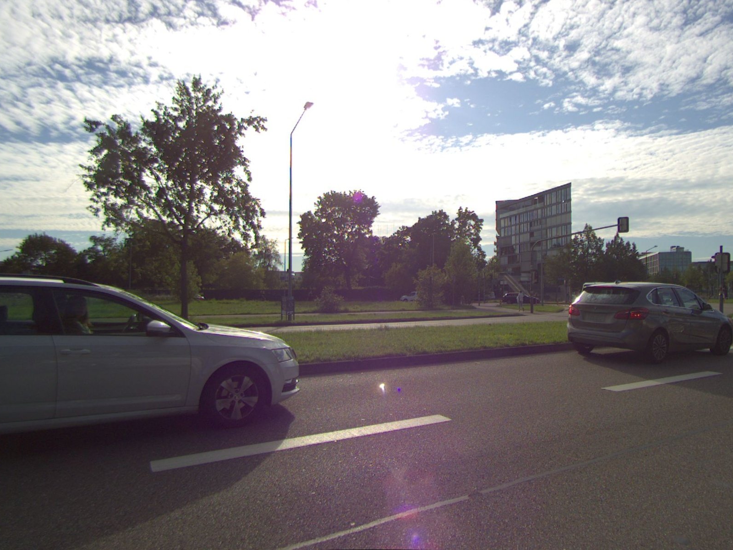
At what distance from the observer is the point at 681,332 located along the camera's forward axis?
29.7 feet

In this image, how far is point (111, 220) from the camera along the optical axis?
22308 mm

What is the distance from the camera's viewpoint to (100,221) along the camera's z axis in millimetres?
22476

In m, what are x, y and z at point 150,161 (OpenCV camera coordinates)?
(-9.30, -4.71, 19.74)

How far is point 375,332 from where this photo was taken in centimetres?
1093

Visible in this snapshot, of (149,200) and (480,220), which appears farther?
(480,220)

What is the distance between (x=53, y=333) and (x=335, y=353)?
4.67 m

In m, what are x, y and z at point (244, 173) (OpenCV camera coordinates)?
(-5.59, -4.47, 20.95)

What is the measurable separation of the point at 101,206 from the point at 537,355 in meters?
19.3

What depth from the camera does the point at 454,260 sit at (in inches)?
1783

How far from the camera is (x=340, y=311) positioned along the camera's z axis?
28.1m

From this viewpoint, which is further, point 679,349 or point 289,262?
point 289,262

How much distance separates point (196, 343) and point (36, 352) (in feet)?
4.13

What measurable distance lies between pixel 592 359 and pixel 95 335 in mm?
8401

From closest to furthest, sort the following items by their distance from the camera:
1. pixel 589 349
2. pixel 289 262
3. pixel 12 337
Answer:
pixel 12 337 → pixel 589 349 → pixel 289 262

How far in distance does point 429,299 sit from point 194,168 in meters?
20.7

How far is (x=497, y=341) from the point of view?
9813 mm

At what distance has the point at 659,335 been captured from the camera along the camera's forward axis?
8.80 m

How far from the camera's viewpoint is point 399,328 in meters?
12.2

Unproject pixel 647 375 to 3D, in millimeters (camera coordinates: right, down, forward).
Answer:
(4592, 1577, 7239)

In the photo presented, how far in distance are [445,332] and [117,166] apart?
16.0 m

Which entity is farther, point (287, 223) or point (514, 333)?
point (287, 223)

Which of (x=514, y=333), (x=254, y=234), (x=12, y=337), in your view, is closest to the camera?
(x=12, y=337)
